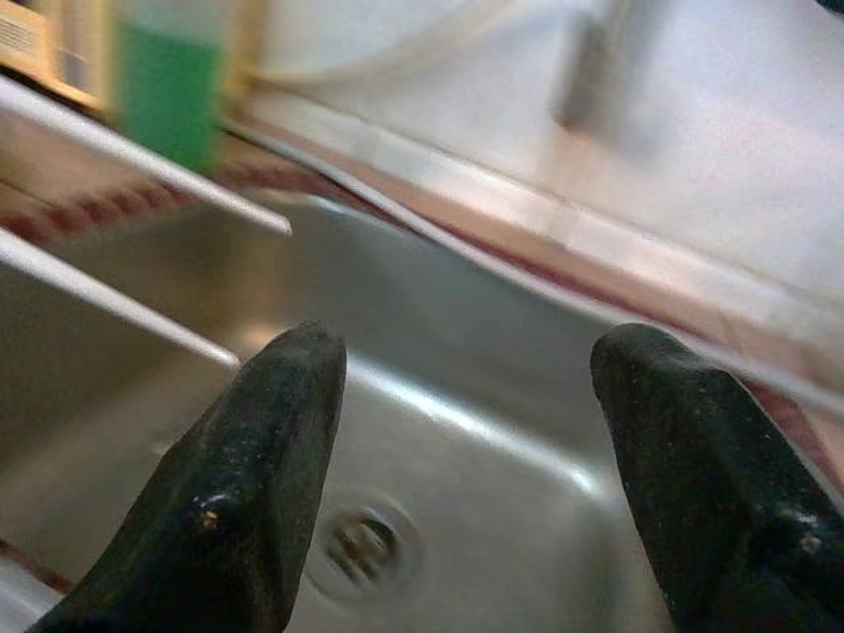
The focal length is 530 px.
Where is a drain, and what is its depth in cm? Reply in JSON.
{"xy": [364, 553], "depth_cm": 34.4}
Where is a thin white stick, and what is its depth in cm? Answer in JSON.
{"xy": [19, 99], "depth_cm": 10.2}
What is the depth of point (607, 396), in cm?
9.5
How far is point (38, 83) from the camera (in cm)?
35.2
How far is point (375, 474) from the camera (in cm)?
38.9
